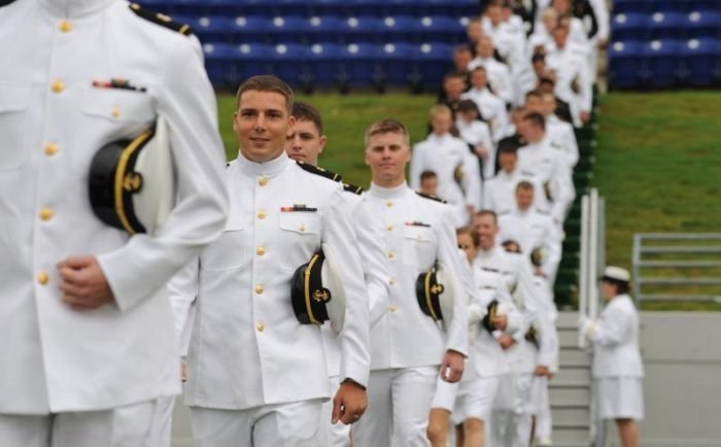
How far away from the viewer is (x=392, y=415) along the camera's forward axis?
1029 centimetres

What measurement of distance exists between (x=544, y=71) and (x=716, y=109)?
576 centimetres

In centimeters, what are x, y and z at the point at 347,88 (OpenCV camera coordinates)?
(-20, -205, 3058)

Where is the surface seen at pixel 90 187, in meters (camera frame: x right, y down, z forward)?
(-0.69, -0.09, 5.16)

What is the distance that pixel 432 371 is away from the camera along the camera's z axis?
1059 cm

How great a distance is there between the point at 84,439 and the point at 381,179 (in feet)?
19.3

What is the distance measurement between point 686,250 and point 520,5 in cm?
834

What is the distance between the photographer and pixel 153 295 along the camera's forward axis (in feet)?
17.4

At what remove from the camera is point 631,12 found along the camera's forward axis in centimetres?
3094

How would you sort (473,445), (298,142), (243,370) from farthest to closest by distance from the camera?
(473,445)
(298,142)
(243,370)

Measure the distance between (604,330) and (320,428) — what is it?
11011 mm

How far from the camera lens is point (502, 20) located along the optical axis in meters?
25.5

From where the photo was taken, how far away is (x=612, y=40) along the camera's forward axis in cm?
3066

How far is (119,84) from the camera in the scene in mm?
5230

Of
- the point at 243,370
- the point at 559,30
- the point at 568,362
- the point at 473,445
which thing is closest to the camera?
the point at 243,370

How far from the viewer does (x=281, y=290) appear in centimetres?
732

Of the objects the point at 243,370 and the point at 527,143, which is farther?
the point at 527,143

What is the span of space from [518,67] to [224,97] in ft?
20.7

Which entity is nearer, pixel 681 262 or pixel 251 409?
pixel 251 409

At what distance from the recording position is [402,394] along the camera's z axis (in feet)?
34.0

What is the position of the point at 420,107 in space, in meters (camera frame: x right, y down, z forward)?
(0.83, -1.60, 27.83)

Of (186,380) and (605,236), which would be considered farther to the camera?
(605,236)

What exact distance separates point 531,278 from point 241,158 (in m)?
8.46
